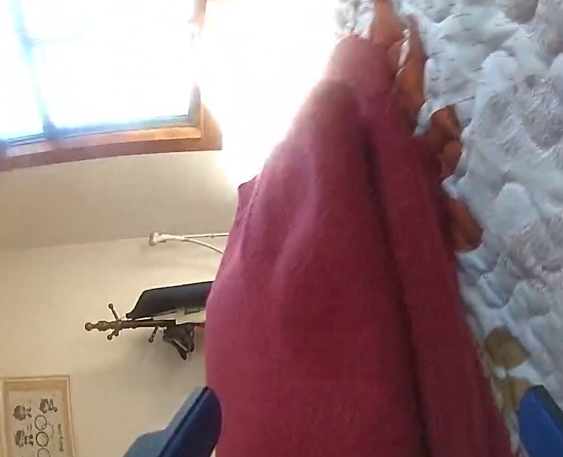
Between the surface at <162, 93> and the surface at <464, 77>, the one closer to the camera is the surface at <464, 77>.
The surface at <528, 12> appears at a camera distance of 8.9 centimetres.
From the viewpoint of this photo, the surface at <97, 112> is 237.0 centimetres away.
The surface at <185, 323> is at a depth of 257.4 centimetres.
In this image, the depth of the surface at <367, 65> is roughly 19.0 centimetres.
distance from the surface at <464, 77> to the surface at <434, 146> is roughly 3.6 centimetres
